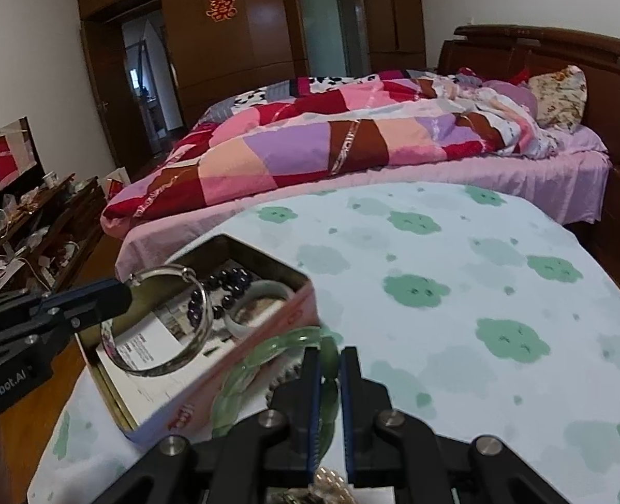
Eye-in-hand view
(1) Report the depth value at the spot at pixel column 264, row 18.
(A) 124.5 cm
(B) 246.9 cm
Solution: B
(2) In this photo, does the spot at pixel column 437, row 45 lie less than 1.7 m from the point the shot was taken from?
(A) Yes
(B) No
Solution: B
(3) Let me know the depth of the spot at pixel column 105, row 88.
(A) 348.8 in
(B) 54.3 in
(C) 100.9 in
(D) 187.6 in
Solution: C
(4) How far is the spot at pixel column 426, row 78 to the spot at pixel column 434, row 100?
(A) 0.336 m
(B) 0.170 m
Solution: A
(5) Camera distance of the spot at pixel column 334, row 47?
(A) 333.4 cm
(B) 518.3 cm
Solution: A
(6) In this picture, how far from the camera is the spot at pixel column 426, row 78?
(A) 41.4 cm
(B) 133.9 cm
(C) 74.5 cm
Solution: B
